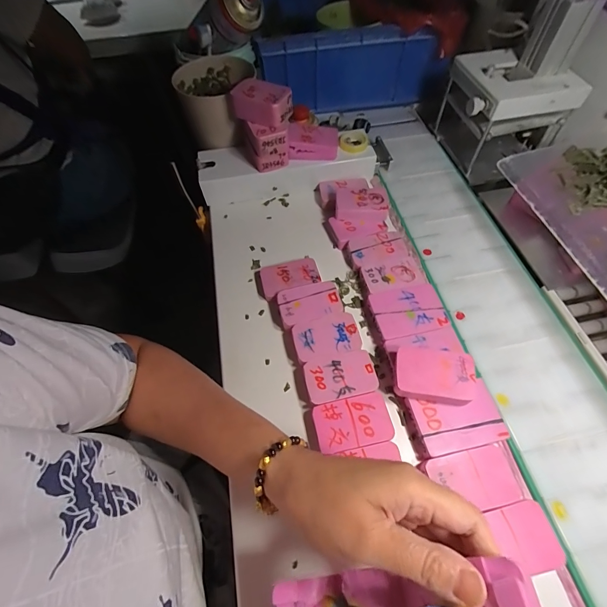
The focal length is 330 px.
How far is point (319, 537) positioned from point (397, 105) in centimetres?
69.6

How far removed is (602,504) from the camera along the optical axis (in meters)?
0.281

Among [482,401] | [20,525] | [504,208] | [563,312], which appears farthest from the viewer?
[504,208]

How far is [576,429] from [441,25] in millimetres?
562

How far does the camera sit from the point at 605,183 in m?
0.332

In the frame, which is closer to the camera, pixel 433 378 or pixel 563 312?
pixel 433 378

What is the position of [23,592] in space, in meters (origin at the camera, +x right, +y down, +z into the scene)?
(-0.131, 0.135, 0.154)

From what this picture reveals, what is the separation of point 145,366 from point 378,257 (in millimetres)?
286

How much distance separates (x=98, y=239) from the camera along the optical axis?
0.846m

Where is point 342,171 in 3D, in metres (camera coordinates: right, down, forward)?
(0.057, -0.195, 0.486)

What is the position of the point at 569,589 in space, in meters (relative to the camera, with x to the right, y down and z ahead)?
(0.209, 0.225, 0.259)

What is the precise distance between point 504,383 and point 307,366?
7.92 inches

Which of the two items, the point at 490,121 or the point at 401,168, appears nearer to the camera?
the point at 490,121

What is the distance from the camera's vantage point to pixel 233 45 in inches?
19.46

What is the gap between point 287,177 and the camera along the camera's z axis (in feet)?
1.566

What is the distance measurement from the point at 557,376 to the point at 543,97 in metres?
0.346

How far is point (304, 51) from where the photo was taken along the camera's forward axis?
528mm

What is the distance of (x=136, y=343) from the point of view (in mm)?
320

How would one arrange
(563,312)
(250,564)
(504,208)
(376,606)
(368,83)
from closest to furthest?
(376,606) → (250,564) → (563,312) → (504,208) → (368,83)

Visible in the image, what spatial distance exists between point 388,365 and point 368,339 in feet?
0.127

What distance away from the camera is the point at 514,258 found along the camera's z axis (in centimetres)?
42.1

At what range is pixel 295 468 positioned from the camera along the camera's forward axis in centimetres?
20.8

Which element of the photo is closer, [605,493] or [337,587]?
[337,587]
